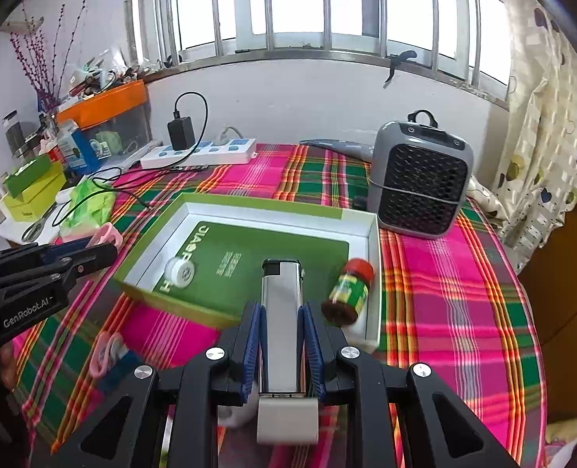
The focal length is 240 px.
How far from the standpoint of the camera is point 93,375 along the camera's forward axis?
12.2 cm

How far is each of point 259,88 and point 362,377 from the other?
62.7 centimetres

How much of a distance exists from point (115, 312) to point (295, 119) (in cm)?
56.7

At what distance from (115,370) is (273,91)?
2.034 ft

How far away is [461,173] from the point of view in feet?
0.634

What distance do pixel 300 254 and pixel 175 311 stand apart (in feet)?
0.440

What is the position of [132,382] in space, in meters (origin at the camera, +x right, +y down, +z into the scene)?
(-0.047, 0.044, 0.049)

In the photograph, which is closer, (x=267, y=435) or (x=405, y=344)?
(x=267, y=435)

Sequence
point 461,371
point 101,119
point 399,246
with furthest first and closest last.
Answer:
point 101,119 → point 399,246 → point 461,371

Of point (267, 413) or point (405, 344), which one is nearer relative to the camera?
point (267, 413)

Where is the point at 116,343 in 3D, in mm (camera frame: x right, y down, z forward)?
(-150, 94, 151)

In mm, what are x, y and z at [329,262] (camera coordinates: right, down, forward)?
(41, 28, 237)

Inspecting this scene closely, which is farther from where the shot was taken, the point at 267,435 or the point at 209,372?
the point at 267,435

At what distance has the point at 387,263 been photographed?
0.236 meters

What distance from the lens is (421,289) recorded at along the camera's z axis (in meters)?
0.209

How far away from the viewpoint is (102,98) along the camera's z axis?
372 millimetres

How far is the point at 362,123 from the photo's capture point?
541 mm

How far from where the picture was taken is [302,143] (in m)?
0.485

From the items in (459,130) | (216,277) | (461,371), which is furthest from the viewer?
(459,130)

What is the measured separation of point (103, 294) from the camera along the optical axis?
20.4 centimetres

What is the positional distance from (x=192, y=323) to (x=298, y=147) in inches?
15.83

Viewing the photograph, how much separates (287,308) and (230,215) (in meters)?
0.194

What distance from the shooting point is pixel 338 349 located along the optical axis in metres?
0.076
